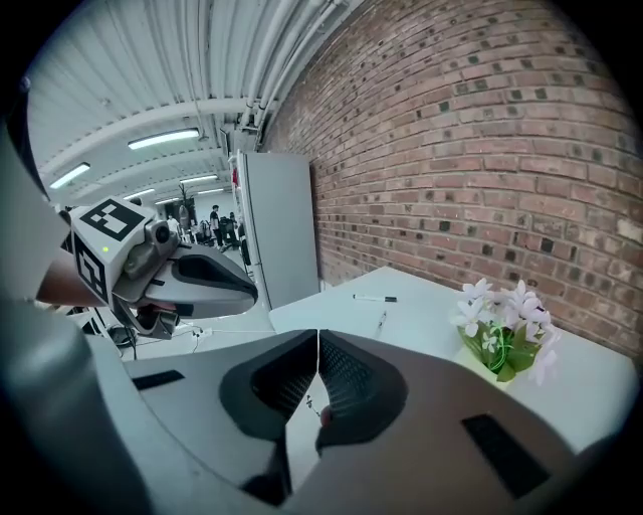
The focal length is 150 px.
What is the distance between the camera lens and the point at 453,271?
51.6 centimetres

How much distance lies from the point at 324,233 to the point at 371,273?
74.3 centimetres

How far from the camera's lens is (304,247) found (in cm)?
138.5

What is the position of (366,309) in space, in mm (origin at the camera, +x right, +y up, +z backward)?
(149, -179, -471)

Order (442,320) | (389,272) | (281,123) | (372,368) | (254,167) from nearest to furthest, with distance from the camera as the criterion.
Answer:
(372,368) → (442,320) → (389,272) → (254,167) → (281,123)

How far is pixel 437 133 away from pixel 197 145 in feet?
15.760

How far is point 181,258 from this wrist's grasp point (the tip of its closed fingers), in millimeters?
153

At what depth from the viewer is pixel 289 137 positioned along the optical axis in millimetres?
1587

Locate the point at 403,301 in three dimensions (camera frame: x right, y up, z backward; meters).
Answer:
(0.291, -0.164, -0.485)

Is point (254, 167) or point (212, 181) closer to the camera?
point (254, 167)

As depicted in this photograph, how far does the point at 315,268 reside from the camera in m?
1.499

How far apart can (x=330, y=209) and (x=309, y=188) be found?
0.913 ft

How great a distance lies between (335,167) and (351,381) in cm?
120.7

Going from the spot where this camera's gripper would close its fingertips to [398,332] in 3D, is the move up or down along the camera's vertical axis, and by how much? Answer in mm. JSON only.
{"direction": "down", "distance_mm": 158}

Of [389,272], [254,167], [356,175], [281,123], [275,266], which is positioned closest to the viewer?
[389,272]

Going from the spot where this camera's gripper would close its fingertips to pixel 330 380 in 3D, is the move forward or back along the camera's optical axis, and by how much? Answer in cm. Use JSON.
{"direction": "back", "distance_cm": 2.2}

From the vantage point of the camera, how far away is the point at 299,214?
1283 millimetres

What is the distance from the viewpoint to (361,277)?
69.6cm

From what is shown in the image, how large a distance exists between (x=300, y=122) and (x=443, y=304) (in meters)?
1.882

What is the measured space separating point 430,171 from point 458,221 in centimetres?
23.7

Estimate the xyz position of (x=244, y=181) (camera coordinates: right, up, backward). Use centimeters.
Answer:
(-56.4, 54.2, -99.5)

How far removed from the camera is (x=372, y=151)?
0.729 meters

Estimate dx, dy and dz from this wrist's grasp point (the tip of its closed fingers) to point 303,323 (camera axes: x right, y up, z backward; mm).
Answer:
(-44, -154, -326)

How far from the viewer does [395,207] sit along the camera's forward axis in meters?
0.710

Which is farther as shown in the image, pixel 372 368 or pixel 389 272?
pixel 389 272

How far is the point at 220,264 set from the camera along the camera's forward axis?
15.1cm

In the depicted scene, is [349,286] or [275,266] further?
[275,266]
